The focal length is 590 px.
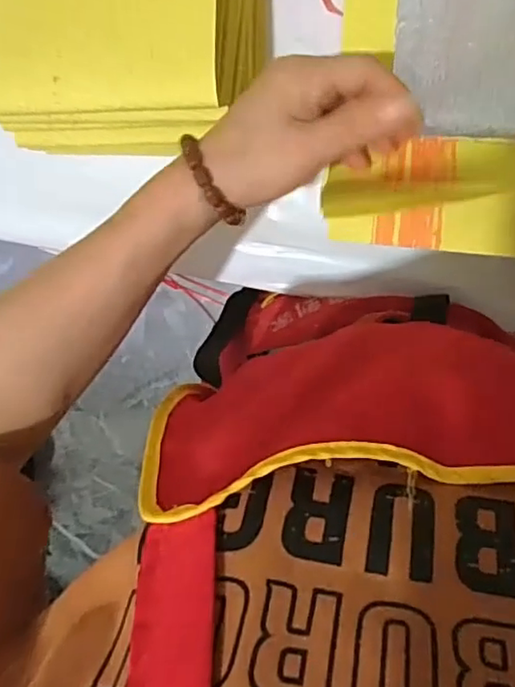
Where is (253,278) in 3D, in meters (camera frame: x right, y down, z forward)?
(0.000, -0.051, 0.460)

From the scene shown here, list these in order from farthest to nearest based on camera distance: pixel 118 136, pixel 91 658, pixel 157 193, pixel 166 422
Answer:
pixel 118 136
pixel 157 193
pixel 166 422
pixel 91 658

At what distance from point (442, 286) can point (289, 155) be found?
0.640 feet

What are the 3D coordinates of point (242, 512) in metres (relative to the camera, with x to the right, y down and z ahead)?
(-0.003, 0.055, 0.201)

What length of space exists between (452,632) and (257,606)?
5.6cm

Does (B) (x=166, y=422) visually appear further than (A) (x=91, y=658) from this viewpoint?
Yes

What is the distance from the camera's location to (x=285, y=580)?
18.1cm

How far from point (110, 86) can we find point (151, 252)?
12.4 centimetres

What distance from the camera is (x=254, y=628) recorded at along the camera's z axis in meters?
0.173

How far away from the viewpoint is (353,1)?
0.325 m

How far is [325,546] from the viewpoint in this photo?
0.188 meters

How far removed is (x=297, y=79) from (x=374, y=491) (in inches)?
7.44

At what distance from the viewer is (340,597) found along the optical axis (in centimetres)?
17.7

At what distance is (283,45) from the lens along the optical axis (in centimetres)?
40.8

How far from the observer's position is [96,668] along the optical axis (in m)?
0.195

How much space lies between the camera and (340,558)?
185 millimetres

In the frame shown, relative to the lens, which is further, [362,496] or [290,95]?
[290,95]

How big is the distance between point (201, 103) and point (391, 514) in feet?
0.851

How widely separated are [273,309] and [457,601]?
0.329 metres

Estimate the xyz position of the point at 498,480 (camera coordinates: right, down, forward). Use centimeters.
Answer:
(8.5, 4.7, 19.8)

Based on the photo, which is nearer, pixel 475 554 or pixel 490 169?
pixel 475 554

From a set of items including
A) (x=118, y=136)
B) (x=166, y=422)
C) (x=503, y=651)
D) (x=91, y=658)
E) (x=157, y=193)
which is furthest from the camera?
(x=118, y=136)

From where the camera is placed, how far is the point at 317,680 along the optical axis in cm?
16.2
